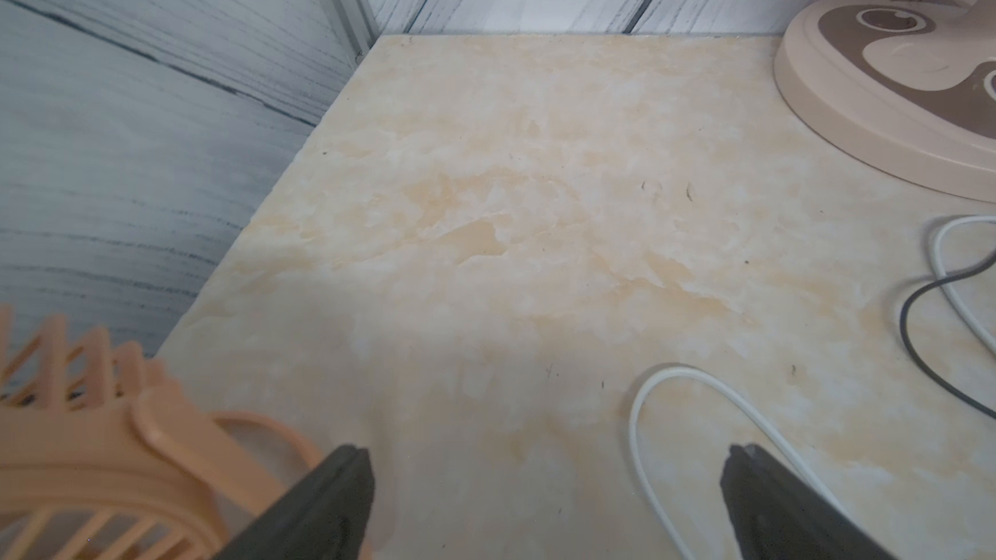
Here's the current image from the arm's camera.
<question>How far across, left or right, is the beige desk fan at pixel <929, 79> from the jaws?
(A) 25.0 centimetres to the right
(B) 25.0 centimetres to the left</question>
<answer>A</answer>
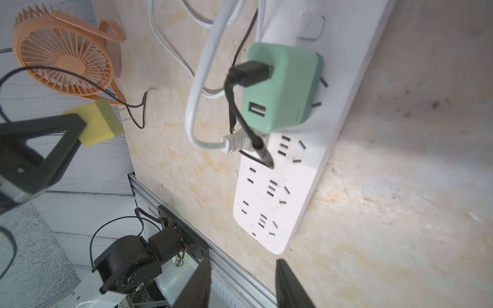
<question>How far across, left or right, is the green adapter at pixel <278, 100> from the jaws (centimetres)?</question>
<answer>1.7 centimetres to the right.</answer>
